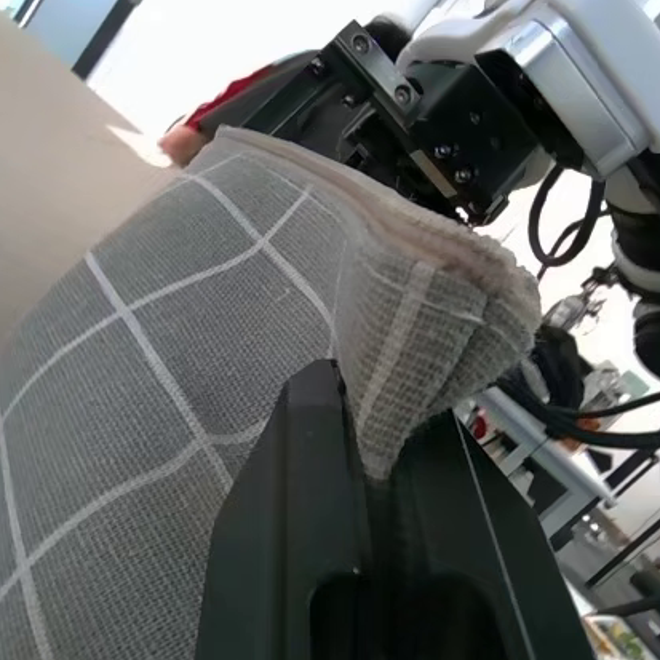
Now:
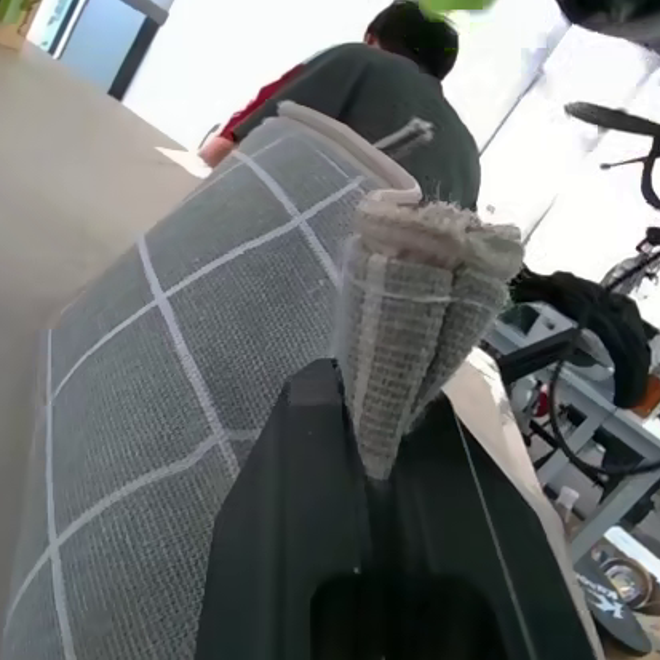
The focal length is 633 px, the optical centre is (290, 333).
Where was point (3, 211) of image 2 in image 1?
out of view
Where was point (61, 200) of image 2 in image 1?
out of view
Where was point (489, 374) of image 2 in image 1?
hidden
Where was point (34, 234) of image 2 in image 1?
out of view
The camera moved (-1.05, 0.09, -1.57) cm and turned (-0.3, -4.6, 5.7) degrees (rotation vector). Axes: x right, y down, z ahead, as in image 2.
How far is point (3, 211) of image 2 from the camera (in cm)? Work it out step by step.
Same point in image 1: out of view, so can't triangulate
Depth by eye ~ 29.1 cm
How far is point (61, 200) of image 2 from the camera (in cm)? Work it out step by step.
Same point in image 1: out of view, so can't triangulate
Depth by eye ~ 34.5 cm
